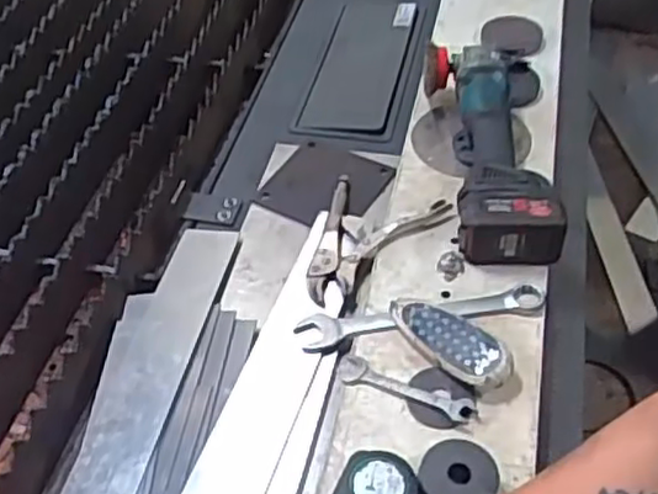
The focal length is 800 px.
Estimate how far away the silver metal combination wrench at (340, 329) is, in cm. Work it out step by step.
Edge pixels: (296, 335), (544, 301)
Physical span across the view: about 29.4 cm
Span in the image = sqrt((544 - 296)^2 + (335 - 301)^2) = 250 px
Distance from the camera = focal length * physical span / span in the image = 800 * 29.4 / 250 = 94.1 cm
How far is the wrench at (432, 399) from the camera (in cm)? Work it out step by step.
Edge pixels: (339, 365), (477, 415)
Physical span across the view: about 16.0 cm
Span in the image = sqrt((477 - 339)^2 + (415 - 365)^2) = 147 px
Distance from the camera = focal length * physical span / span in the image = 800 * 16.0 / 147 = 87.1 cm
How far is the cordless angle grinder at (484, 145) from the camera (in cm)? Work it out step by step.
Edge pixels: (474, 45), (516, 265)
Physical span across the view: about 30.0 cm
Span in the image = sqrt((516 - 474)^2 + (265 - 45)^2) = 224 px
Distance from the camera = focal length * physical span / span in the image = 800 * 30.0 / 224 = 107.1 cm
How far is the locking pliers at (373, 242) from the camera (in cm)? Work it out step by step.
Edge pixels: (311, 300), (446, 200)
Physical span across the view: about 22.0 cm
Span in the image = sqrt((446 - 311)^2 + (300 - 200)^2) = 168 px
Distance from the camera = focal length * physical span / span in the image = 800 * 22.0 / 168 = 104.8 cm
